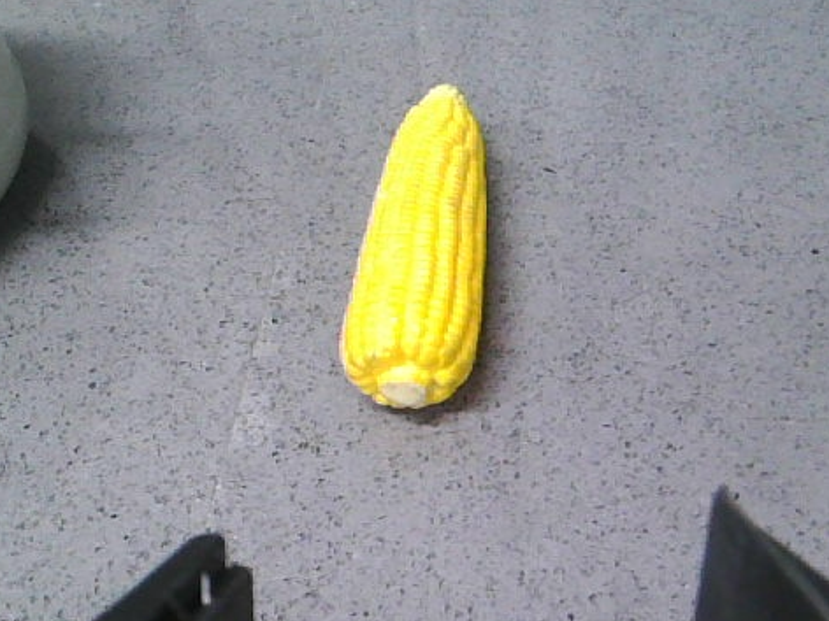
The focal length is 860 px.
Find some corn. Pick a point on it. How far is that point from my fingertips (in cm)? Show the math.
Where the fingertips would meet: at (475, 590), depth ≈ 11.7 cm
Corn: at (413, 313), depth ≈ 30.9 cm
Forward = object depth - fingertip depth = 30.9 - 11.7 = 19.2 cm
Right of the fingertips ≈ -1.7 cm
Down from the fingertips ≈ -4.6 cm
Distance = √(forward² + right² + down²) = √(19.2² + (-1.7)² + (-4.6)²) = 19.8 cm
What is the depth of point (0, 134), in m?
0.39
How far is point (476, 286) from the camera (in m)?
0.33
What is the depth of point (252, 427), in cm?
33.4
